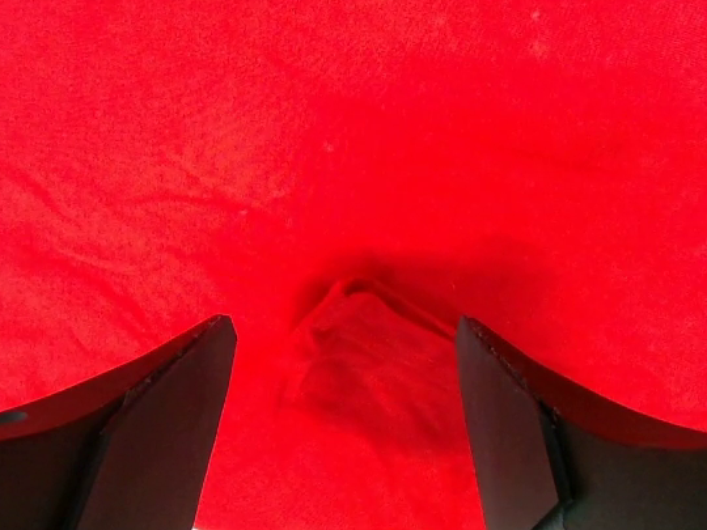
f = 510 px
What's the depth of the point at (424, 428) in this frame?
About 217mm.

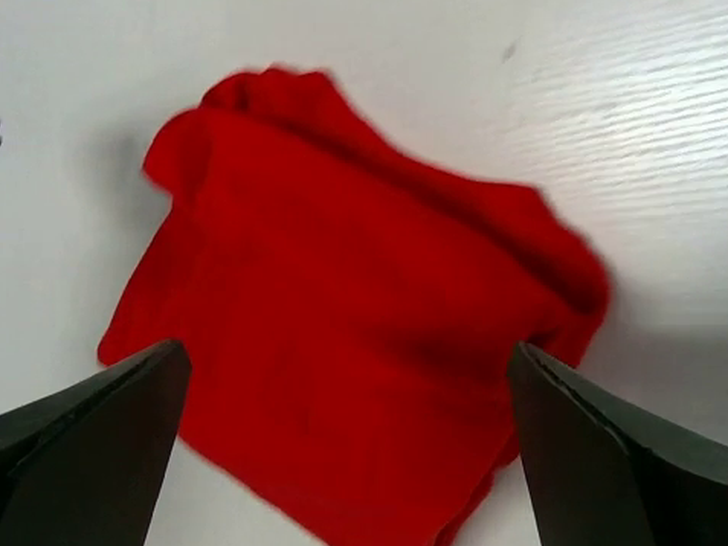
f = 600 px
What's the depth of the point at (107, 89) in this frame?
About 426mm.

